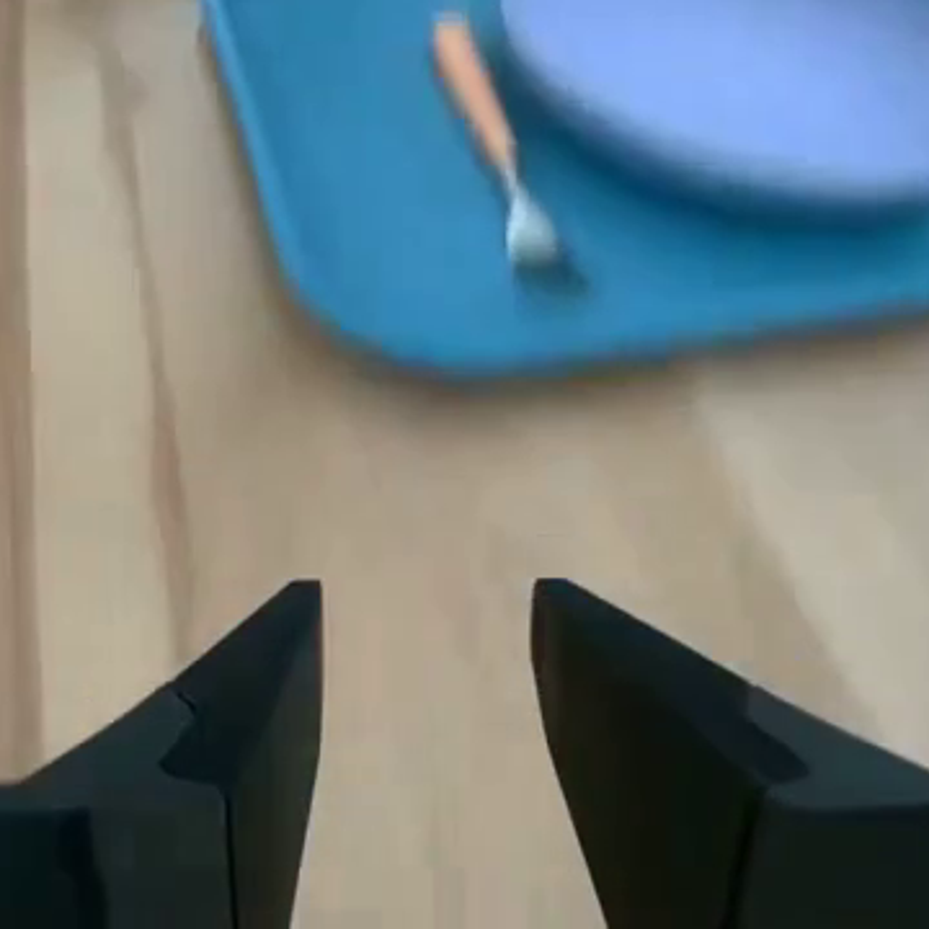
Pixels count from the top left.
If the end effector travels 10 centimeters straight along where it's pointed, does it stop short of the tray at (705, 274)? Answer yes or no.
yes
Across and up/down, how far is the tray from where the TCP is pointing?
Jog 13.6 centimeters right and 1.1 centimeters up.
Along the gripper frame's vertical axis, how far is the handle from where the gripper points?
Go 10.2 centimeters up.
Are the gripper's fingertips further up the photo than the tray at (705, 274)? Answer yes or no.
No.
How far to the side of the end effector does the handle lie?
About 4.4 centimeters right.
